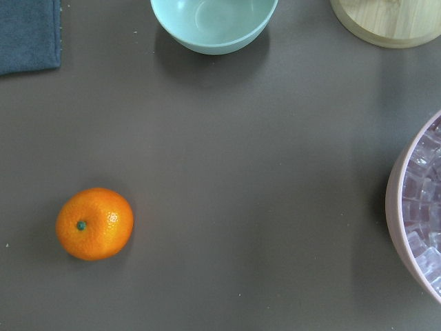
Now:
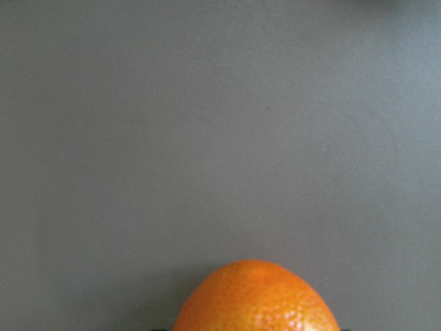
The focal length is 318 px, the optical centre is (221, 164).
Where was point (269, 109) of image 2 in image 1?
[128, 128]
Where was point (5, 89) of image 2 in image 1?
[21, 116]
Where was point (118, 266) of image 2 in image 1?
[56, 193]
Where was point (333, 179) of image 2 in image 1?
[153, 161]
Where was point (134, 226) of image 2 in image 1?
[64, 176]
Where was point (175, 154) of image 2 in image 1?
[85, 146]
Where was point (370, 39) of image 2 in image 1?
[179, 97]
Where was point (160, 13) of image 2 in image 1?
[87, 85]
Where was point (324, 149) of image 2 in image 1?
[151, 147]
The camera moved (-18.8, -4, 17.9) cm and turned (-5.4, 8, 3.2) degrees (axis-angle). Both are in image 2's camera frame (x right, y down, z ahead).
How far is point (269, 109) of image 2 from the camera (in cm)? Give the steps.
Match in image 1: (128, 128)
Lens distortion: small
Corrected for the turn = (128, 128) rotated by (5.4, -8, -3.2) degrees = (73, 101)
Disparity in x = 73 − 269 = -196 px
Pixels from centre = 73 − 221 = -148 px
Depth = (focal length × move right − pixels from centre × move ahead) ÷ disparity = (318 × (-18.8) − (-148) × 17.9) ÷ (-196) = (-5978.4 − (-2649.2)) ÷ (-196) = -3329.2 ÷ (-196) = 17.0 cm
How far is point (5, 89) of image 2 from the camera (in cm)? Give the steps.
Match in image 1: (21, 116)
Lens distortion: small
Corrected for the turn = (21, 116) rotated by (5.4, -8, -3.2) degrees = (-56, 92)
Disparity in x = -56 − 5 = -61 px
Pixels from centre = -56 − 221 = -277 px
Depth = (focal length × move right − pixels from centre × move ahead) ÷ disparity = (318 × (-18.8) − (-277) × 17.9) ÷ (-61) = (-5978.4 − (-4958.3)) ÷ (-61) = -1020.1 ÷ (-61) = 16.7 cm
